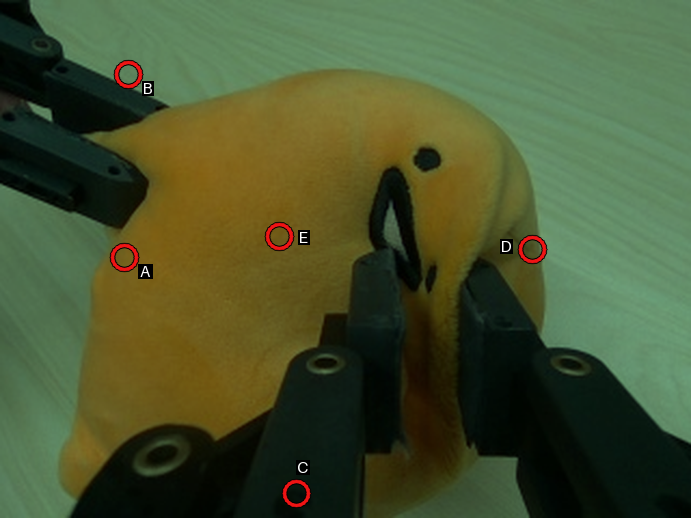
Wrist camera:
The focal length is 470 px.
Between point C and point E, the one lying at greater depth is point E.
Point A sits 11 centimetres from the camera.
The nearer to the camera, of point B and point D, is point D.
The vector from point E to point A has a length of 4 centimetres.
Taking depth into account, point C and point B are 36 centimetres apart.
